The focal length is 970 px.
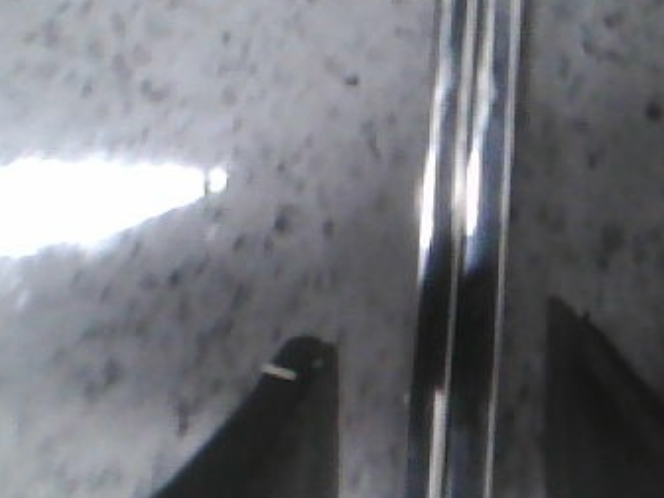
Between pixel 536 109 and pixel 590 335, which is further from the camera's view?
pixel 536 109

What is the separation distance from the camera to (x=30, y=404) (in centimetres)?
14.7

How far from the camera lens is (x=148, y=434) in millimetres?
148

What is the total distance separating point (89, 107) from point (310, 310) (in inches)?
1.65

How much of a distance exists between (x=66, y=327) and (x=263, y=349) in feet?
0.091

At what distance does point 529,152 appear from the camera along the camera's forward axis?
13.7 cm

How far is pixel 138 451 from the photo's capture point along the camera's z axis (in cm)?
14.8

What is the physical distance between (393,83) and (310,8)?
0.051 feet

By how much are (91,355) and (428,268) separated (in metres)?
0.049

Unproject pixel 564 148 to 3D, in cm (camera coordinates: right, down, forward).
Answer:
(3.3, -1.4, 13.6)

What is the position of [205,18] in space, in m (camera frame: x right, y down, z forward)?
(-0.017, -0.032, 0.133)

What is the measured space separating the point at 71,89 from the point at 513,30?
0.061 metres

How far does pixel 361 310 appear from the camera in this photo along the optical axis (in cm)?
14.3

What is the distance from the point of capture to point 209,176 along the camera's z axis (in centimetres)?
13.8

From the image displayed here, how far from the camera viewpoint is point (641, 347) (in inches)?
5.64

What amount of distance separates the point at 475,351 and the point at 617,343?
0.021 metres

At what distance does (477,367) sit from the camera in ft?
0.469

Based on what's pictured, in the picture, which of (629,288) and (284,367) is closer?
(284,367)

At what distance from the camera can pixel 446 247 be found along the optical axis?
14.0cm

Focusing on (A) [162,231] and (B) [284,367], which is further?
(A) [162,231]

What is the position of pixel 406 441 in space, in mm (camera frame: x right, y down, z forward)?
(11, 28, 147)
